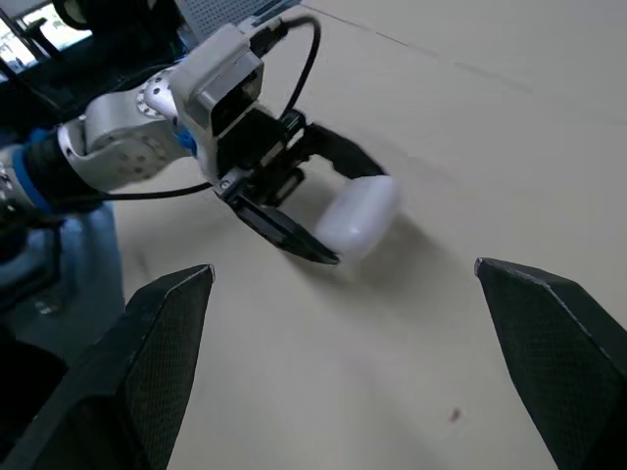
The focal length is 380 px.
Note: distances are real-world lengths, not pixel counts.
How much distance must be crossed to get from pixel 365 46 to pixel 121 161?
336 millimetres

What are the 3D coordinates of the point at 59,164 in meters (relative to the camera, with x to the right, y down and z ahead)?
(-0.200, -0.056, 0.294)

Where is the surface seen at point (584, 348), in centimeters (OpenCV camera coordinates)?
(4.5, 1.9, 6.3)

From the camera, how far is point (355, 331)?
0.241m

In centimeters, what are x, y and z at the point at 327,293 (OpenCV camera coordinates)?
(0.8, 3.9, 26.5)

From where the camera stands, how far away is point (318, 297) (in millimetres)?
266

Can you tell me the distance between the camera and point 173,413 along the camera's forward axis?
0.073 m

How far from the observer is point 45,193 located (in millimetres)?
301

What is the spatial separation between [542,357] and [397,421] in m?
0.142

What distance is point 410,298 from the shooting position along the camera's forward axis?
0.796 feet

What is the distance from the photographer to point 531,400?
7.9 centimetres

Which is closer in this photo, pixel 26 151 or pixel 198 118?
pixel 198 118

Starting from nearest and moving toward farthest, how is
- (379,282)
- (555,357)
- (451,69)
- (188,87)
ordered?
(555,357)
(188,87)
(379,282)
(451,69)

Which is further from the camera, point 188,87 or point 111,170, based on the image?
point 111,170

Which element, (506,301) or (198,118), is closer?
(506,301)

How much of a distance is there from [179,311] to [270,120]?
18.4 cm

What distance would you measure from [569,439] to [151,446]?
0.239ft

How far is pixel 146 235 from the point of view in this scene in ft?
1.246

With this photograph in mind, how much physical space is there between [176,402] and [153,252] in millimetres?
315

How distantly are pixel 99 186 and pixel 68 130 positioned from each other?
4.7 centimetres

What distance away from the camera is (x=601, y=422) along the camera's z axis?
5.9 centimetres

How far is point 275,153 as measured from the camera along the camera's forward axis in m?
0.243

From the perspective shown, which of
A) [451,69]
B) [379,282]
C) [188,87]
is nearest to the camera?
[188,87]
